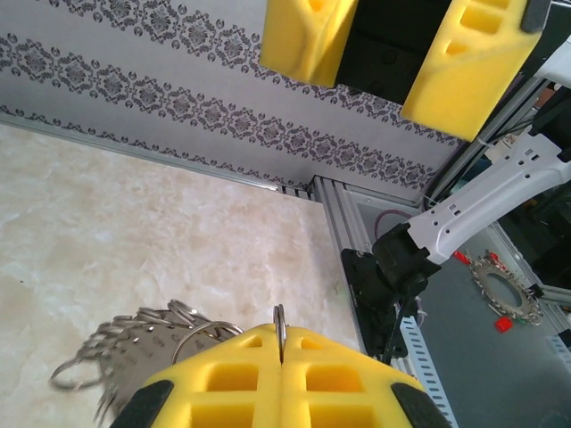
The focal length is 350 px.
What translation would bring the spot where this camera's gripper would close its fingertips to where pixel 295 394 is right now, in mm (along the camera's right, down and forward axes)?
(2, -3, -33)

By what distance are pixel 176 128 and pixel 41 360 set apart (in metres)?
0.460

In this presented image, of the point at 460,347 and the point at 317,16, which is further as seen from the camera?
the point at 460,347

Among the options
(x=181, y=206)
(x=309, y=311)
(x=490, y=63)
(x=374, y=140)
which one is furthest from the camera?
(x=374, y=140)

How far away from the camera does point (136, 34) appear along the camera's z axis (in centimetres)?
55.9

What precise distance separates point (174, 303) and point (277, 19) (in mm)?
407

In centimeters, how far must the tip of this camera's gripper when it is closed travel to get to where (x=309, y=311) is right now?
44.6

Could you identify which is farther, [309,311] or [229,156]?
[229,156]

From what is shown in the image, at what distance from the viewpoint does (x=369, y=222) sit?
29.57 inches

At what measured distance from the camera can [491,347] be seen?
621 millimetres

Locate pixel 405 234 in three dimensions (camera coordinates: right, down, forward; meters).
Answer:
(0.179, 0.026, 0.498)

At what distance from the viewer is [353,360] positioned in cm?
7.2

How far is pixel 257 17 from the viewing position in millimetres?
557

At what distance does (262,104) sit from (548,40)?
0.500 meters

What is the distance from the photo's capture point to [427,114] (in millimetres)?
98

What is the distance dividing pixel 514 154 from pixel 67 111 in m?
0.718

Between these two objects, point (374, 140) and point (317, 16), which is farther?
point (374, 140)

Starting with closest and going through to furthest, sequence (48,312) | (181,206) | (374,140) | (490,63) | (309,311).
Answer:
(490,63), (48,312), (309,311), (181,206), (374,140)

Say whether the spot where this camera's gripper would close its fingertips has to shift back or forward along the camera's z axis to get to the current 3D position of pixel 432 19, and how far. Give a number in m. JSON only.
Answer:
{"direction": "forward", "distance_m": 0.051}

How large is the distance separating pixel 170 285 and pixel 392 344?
13.11 inches

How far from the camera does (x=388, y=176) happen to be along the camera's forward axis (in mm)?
816

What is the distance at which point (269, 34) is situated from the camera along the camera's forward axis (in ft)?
0.374

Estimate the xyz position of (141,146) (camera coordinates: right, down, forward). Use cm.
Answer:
(-27.7, -14.1, 70.3)

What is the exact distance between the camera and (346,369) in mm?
71

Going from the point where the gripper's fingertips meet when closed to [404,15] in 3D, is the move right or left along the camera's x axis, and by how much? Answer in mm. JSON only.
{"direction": "right", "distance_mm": 52}

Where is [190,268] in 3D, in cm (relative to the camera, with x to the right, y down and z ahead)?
(-12.6, 7.4, 49.8)

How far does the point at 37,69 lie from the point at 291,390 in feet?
2.356
